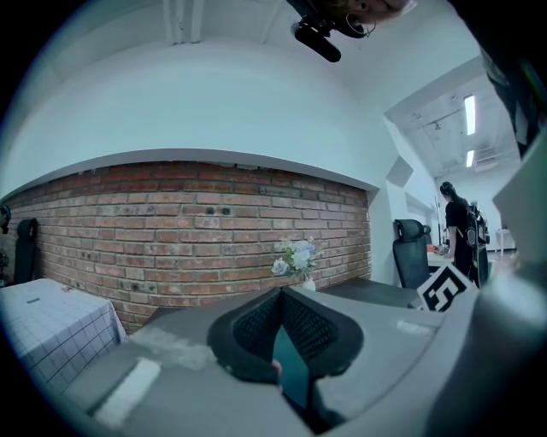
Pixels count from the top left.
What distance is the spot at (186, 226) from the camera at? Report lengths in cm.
From where the picture was taken, the spot at (186, 226) is about 48.9 centimeters away.
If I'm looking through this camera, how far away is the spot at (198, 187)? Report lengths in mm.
The distance from the camera to the spot at (198, 187) is 522 millimeters.
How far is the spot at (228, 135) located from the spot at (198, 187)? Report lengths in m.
distance from the spot at (228, 135) to the spot at (198, 187) is roughly 0.261 meters
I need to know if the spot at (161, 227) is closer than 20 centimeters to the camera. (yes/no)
No.
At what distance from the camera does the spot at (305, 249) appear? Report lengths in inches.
The estimated depth of the spot at (305, 249) from the camera is 19.1 inches.
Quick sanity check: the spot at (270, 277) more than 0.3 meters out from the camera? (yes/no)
Yes.
